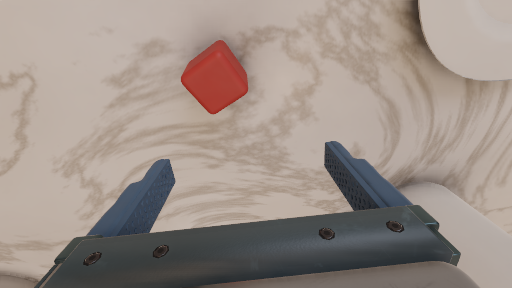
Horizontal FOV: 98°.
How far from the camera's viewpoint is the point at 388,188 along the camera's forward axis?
10.4 cm

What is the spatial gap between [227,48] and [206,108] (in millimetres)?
57

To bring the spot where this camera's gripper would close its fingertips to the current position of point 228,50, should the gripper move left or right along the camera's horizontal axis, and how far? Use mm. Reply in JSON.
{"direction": "left", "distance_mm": 19}

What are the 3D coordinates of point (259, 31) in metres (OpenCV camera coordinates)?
(0.003, -0.104, 0.207)

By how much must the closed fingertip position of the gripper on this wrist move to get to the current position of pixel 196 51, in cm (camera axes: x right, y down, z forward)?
(-5.2, -10.2, 5.0)

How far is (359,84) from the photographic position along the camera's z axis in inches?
9.67

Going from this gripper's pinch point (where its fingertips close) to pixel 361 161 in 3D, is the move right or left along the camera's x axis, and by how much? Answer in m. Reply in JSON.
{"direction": "right", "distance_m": 0.066}

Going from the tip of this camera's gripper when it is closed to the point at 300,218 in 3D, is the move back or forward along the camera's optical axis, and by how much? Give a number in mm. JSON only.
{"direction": "back", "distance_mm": 89}

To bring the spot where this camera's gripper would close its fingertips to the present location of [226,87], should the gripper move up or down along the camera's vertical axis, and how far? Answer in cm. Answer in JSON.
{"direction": "up", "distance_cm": 6.2}

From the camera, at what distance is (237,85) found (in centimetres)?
19.0

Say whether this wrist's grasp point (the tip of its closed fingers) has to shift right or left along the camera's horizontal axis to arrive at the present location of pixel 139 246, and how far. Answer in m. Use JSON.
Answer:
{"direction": "left", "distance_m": 0.031}

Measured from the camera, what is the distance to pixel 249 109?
256 mm

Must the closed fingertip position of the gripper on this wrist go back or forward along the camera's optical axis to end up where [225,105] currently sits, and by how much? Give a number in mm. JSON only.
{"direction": "forward", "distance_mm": 38}

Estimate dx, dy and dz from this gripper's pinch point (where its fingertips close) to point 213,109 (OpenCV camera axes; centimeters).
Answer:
(-3.3, -4.5, 3.9)

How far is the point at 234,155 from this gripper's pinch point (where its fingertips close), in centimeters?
13.5

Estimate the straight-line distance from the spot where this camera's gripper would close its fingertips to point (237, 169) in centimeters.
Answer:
15.3

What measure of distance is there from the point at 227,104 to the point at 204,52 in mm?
50

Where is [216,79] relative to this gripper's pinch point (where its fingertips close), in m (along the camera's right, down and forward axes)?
(-0.027, -0.067, 0.022)

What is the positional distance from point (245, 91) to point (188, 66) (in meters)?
0.055

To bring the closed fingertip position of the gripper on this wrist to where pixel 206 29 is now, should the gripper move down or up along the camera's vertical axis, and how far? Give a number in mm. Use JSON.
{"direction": "up", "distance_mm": 117}
